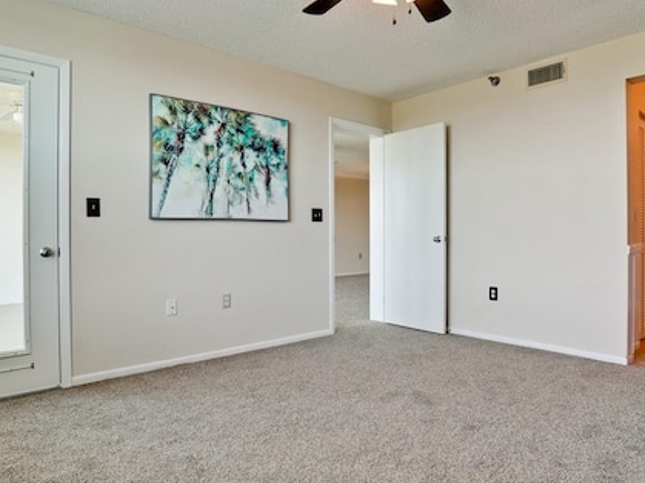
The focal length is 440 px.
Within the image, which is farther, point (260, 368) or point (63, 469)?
point (260, 368)

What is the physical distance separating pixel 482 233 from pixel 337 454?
261cm

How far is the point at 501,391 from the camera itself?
2.54m

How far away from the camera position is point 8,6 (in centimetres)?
263

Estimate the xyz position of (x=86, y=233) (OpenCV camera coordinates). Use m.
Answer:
(-1.46, -0.05, 2.88)

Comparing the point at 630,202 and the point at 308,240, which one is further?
the point at 308,240

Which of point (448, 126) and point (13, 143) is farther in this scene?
point (448, 126)

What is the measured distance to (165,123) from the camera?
10.4 feet

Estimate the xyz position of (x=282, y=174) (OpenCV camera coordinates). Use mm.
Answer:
(-323, -566, 3757)

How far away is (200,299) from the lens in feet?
11.0

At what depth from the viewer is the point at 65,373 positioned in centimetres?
281

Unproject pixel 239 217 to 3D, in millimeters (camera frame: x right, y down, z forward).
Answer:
(-636, -188, 3518)

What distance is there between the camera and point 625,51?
116 inches

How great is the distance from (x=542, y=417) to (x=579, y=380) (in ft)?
2.40

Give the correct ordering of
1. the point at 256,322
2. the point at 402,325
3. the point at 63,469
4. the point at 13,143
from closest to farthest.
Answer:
the point at 63,469 → the point at 13,143 → the point at 256,322 → the point at 402,325

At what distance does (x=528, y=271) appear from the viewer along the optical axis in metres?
3.54

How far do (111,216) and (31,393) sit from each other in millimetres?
1125

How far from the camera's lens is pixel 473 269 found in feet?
13.0

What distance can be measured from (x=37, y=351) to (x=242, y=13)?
2.37 meters

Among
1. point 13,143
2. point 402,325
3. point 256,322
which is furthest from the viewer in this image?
point 402,325

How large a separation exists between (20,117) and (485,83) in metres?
3.44

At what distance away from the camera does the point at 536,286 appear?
349 cm

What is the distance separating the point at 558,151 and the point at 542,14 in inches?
43.6
